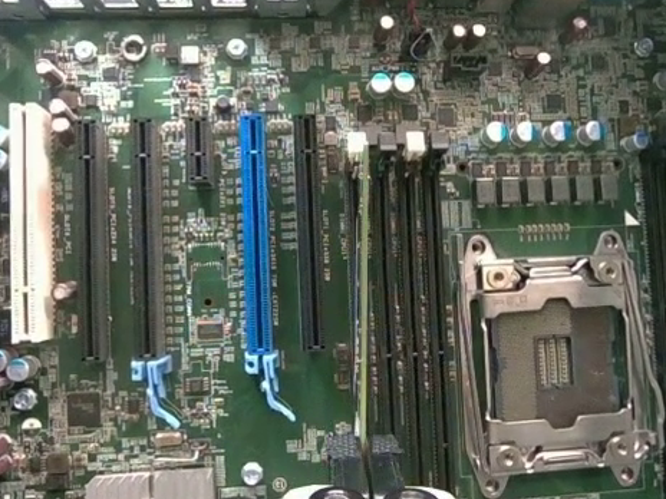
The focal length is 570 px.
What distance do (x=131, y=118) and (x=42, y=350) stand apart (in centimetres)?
9.4

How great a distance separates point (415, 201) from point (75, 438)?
0.515 feet

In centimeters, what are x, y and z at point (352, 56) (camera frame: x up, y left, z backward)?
(7.8, -0.8, -22.7)

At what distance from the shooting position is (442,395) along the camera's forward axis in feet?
0.721

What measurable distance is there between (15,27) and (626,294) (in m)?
0.264

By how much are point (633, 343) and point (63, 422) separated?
22.5 cm

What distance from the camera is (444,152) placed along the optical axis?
0.210 m

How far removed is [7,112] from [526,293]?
0.211 metres

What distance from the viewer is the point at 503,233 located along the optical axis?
22.8 centimetres

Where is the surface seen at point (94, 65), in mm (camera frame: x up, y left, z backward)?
(72, 93, -218)

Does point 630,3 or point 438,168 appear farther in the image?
point 630,3

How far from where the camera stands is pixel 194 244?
21.8 cm

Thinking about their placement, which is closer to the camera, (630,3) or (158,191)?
(158,191)

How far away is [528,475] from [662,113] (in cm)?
16.0

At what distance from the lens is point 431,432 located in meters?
0.218

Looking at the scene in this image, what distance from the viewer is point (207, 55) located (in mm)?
222

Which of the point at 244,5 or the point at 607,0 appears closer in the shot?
the point at 244,5

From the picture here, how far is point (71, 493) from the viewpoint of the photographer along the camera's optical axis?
209 mm

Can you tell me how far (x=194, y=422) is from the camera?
0.215 m

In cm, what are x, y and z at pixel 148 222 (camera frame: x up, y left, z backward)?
(1.0, 6.8, -20.9)

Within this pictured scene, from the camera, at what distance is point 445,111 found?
0.749ft
